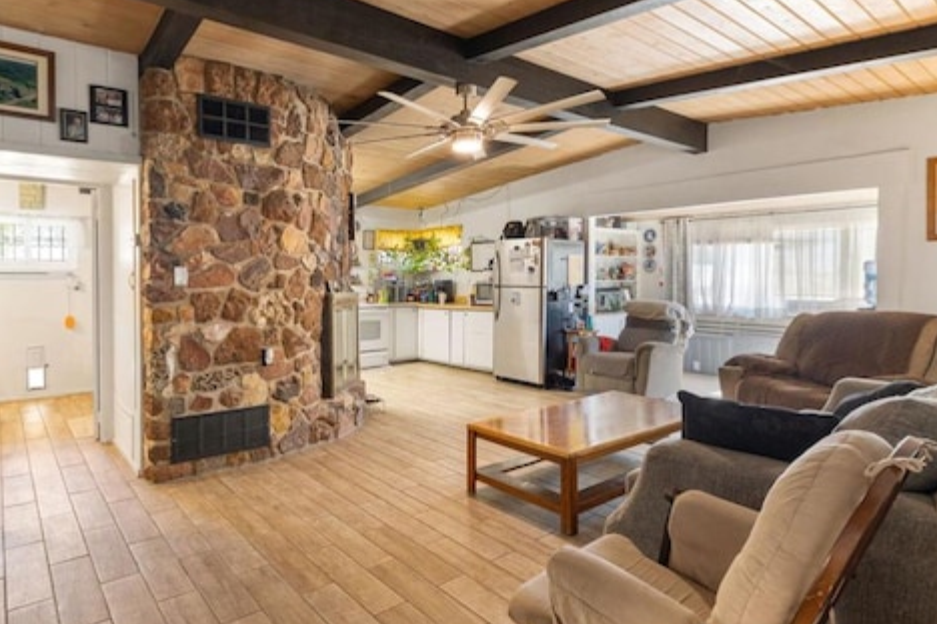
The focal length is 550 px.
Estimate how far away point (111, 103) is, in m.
3.42
